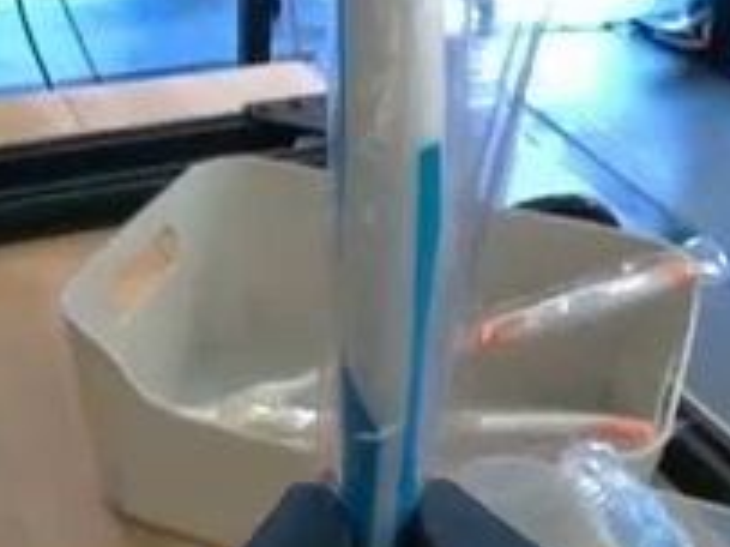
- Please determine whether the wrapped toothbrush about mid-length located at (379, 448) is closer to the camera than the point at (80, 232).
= Yes.
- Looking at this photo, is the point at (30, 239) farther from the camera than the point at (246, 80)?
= No.
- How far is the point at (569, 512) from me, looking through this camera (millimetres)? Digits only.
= 312
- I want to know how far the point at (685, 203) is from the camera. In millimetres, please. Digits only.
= 2635
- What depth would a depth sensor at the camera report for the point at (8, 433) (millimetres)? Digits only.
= 433
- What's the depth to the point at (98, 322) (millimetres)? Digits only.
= 389
